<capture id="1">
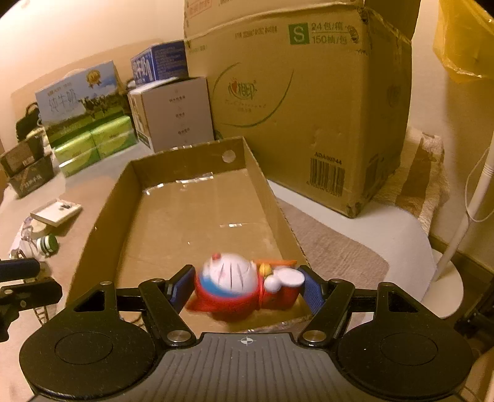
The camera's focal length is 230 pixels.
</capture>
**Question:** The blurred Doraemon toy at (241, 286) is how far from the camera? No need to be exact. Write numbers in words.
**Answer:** One hundred eleven millimetres

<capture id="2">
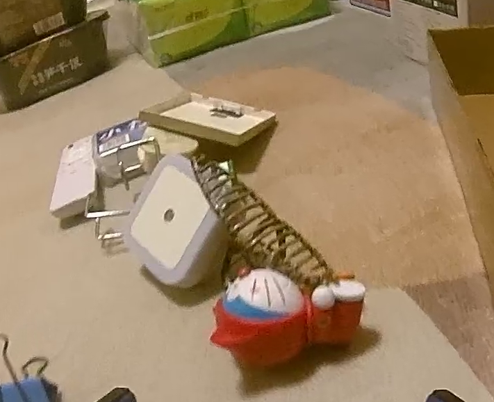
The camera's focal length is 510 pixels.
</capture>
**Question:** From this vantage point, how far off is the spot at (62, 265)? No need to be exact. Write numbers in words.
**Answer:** Three hundred fifty millimetres

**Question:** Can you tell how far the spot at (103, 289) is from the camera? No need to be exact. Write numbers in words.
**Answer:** Three hundred nineteen millimetres

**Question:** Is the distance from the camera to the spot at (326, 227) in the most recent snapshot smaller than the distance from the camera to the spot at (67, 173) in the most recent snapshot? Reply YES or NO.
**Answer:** YES

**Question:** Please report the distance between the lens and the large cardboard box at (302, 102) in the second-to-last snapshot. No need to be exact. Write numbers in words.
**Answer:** Two hundred sixty-five millimetres

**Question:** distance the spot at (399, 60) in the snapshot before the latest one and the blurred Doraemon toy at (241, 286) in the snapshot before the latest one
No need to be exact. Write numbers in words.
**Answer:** Three hundred seventy-three millimetres

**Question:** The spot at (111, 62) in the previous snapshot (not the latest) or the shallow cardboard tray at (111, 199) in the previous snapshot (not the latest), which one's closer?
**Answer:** The shallow cardboard tray at (111, 199) in the previous snapshot (not the latest)

